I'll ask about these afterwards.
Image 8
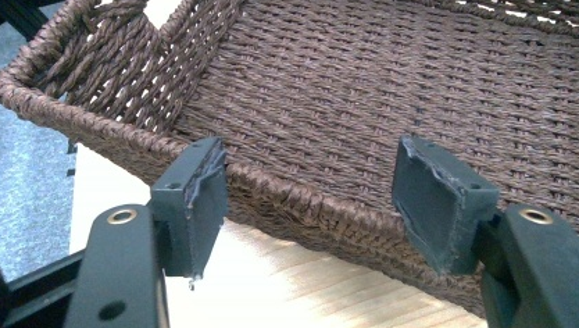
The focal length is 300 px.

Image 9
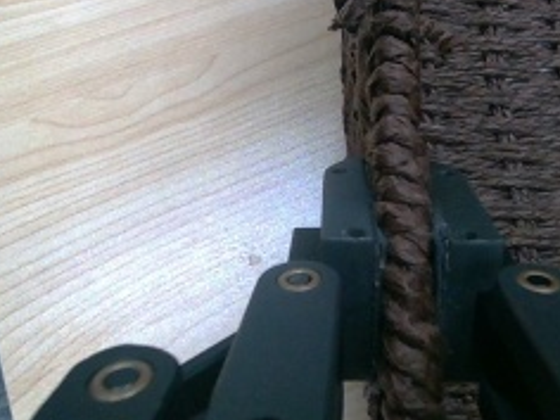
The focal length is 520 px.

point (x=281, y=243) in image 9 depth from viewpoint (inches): 7.6
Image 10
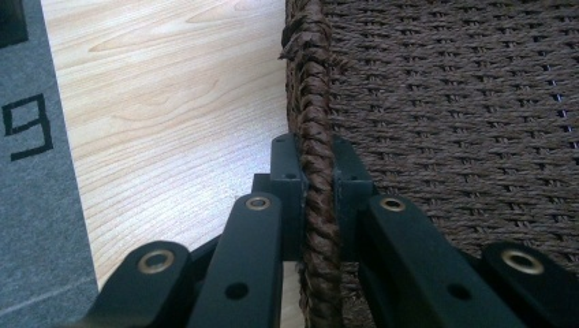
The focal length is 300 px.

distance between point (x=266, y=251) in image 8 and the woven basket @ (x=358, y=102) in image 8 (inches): 5.5
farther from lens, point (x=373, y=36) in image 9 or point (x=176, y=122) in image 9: point (x=176, y=122) in image 9
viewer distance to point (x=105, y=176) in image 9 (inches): 8.3
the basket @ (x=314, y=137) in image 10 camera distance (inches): 3.7
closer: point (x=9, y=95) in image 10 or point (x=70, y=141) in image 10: point (x=70, y=141) in image 10
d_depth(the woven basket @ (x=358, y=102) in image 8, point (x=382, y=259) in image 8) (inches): 3.4
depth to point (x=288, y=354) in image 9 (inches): 2.5
